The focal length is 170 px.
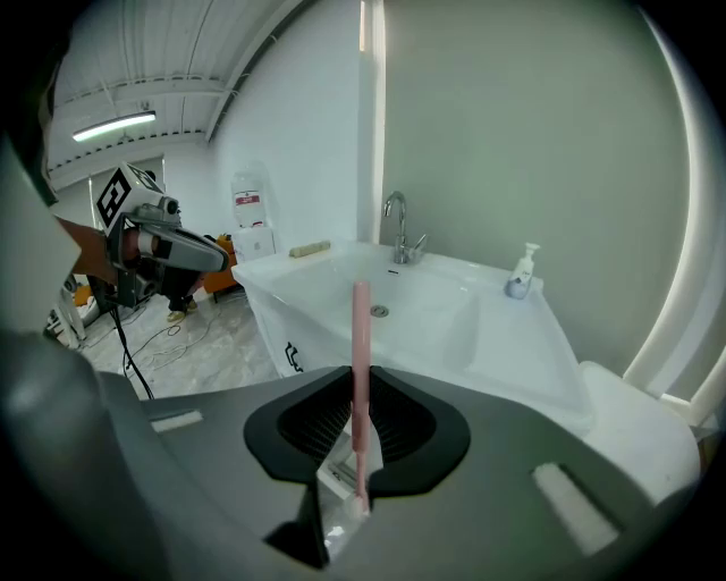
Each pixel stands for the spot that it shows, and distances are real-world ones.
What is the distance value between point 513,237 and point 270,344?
3.660 ft

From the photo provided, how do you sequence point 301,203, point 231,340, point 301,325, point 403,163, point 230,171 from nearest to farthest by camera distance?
1. point 301,325
2. point 403,163
3. point 301,203
4. point 231,340
5. point 230,171

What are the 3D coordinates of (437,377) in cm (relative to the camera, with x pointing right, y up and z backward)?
(9.4, -12.0, -20.0)

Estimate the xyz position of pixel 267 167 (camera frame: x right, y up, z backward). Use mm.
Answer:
(-777, 934, -1073)

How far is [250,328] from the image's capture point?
1.37m

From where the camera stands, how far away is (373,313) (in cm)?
58.8

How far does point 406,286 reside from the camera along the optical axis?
592 millimetres

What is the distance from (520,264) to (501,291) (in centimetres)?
10.4

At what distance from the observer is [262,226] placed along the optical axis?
1.29 meters

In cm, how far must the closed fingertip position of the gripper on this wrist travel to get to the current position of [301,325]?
27.7

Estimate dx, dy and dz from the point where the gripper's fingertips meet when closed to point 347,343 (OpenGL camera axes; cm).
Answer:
(-2.3, -4.1, -16.4)

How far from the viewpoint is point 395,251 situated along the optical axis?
62.7 cm

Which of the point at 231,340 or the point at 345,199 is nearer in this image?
the point at 345,199

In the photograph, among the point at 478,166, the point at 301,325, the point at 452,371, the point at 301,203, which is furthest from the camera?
the point at 301,203

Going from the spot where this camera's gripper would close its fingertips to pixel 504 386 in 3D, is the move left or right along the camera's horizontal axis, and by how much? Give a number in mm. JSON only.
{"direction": "right", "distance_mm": 209}

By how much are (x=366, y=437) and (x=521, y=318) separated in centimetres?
44.1

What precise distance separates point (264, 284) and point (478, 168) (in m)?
0.84

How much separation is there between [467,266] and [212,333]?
1987 millimetres

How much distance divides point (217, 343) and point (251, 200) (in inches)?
48.42

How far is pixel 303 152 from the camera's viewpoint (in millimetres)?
794

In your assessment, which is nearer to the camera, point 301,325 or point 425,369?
point 425,369

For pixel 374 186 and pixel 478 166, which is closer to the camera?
pixel 478 166

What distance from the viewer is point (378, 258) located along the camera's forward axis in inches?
27.17

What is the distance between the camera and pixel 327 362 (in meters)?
0.39

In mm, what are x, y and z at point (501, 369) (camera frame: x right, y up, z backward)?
(224, -137, -220)

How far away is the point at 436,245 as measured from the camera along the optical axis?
0.72 m

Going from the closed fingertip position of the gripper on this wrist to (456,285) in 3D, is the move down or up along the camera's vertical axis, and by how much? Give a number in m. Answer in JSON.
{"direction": "up", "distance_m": 0.055}
